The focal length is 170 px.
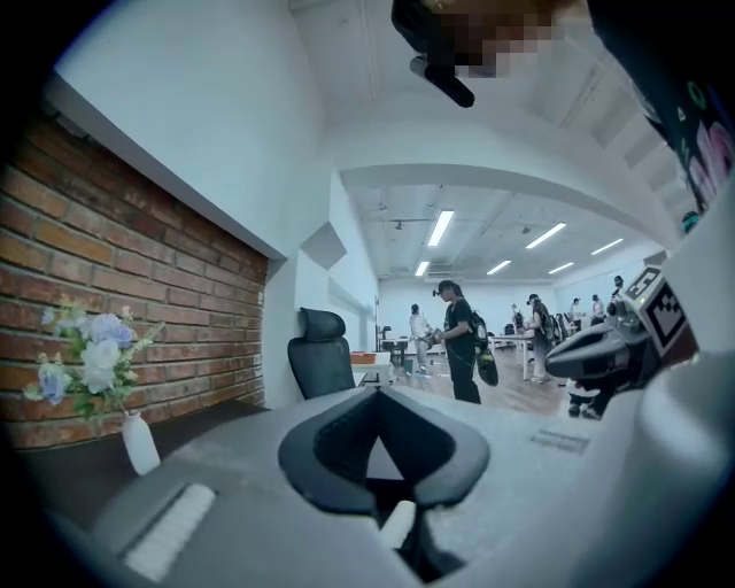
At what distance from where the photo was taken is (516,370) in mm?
3102

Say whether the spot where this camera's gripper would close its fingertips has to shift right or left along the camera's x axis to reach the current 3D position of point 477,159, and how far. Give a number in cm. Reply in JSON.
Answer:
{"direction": "right", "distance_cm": 80.6}

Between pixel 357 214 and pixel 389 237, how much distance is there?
1.152 m

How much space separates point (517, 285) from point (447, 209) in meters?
3.748

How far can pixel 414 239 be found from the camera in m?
3.902

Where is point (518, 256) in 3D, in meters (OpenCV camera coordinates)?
(3.932, -1.104, 3.732)

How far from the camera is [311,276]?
3.283 feet

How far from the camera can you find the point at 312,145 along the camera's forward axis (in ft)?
3.317

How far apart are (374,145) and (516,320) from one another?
4.957 meters

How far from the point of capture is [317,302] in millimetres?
1048

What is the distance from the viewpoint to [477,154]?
3.275 ft

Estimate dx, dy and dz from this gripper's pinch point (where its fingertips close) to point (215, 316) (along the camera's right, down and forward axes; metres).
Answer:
(-0.597, 0.017, 0.406)

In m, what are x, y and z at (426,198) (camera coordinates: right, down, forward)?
(0.932, -1.697, 2.613)

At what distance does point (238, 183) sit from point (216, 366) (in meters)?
0.681

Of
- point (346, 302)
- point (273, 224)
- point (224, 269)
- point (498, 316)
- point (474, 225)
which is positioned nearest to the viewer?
point (224, 269)

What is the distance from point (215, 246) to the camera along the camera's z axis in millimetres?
512

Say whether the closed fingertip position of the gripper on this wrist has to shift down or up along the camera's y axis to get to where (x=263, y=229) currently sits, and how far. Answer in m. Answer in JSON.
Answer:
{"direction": "up", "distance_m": 0.345}

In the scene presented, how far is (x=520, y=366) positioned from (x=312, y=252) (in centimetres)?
495.7

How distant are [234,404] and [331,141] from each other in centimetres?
183.5

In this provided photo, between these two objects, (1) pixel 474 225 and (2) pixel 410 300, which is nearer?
(1) pixel 474 225

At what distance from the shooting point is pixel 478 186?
1.184m

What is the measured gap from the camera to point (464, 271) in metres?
4.573

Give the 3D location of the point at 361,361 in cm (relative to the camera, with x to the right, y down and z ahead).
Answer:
(-9.5, 57.2, 148.9)

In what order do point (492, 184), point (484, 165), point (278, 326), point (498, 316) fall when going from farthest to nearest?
point (498, 316), point (492, 184), point (484, 165), point (278, 326)

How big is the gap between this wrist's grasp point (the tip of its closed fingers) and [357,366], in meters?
1.403

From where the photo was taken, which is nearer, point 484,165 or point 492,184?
point 484,165

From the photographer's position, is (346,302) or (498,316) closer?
(346,302)
